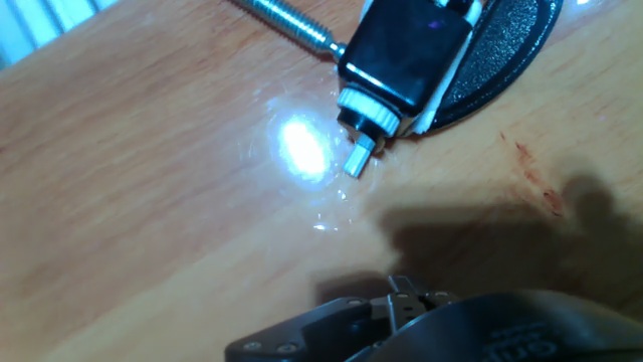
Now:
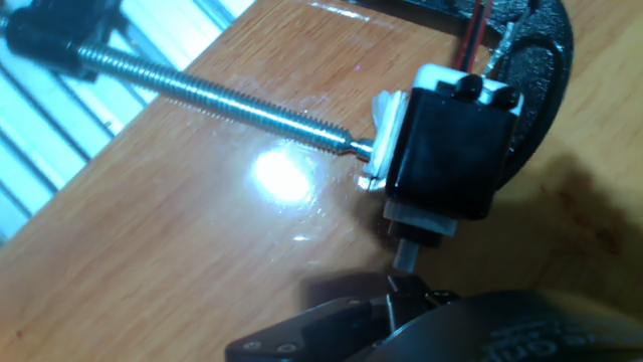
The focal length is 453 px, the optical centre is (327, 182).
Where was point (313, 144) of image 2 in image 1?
[297, 40]
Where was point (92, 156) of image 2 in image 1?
[102, 7]
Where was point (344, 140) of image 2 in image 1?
[324, 39]
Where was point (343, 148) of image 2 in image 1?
[321, 47]
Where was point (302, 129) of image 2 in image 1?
[289, 20]
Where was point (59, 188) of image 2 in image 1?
[66, 29]
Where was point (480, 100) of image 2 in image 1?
[440, 1]
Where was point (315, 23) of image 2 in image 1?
out of view
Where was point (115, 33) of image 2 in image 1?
out of view
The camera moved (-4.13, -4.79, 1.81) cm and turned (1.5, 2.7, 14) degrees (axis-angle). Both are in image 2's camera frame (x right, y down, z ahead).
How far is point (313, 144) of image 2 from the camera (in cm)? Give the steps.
In image 1: (297, 40)
Lens distortion: small
Corrected for the turn = (297, 40) rotated by (-1.5, -2.7, -14) degrees = (244, 66)
Disparity in y = 66 − 144 = -78 px
Pixels from centre = 66 − 182 = -116 px
Depth = (focal length × move down − pixels from centre × move ahead) / disparity = (453 × (-4.79) − (-116) × 1.81) / (-78) = (-2169.87 − (-209.96)) / (-78) = -1959.91 / (-78) = 25.1 cm
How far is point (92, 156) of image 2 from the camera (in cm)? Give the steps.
In image 1: (102, 7)
Lens distortion: small
Corrected for the turn = (102, 7) rotated by (-1.5, -2.7, -14) degrees = (42, 79)
Disparity in y = 79 − 156 = -77 px
Pixels from centre = 79 − 182 = -103 px
Depth = (focal length × move down − pixels from centre × move ahead) / disparity = (453 × (-4.79) − (-103) × 1.81) / (-77) = (-2169.87 − (-186.43)) / (-77) = -1983.44 / (-77) = 25.8 cm
